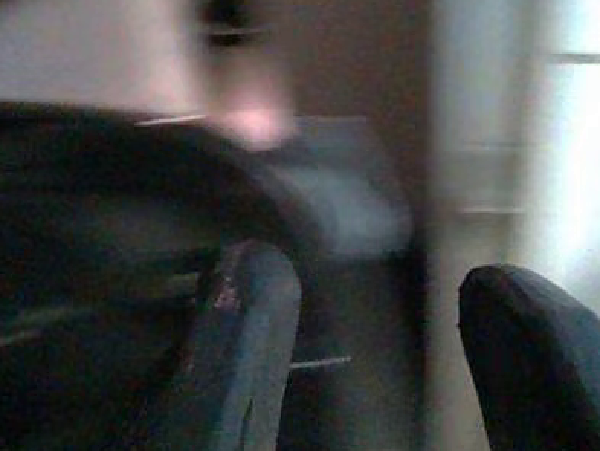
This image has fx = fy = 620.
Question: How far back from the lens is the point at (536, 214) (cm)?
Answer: Estimated at 31.5 centimetres.

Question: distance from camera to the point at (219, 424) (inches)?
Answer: Approximately 2.4 inches.

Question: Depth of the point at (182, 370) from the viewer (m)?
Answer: It's roughly 0.067 metres from the lens.

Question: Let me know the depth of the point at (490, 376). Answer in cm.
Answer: It's roughly 8.8 centimetres from the lens.

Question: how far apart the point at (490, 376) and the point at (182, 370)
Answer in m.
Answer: About 0.046 metres, straight-line.

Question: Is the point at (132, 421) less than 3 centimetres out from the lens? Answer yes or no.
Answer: no

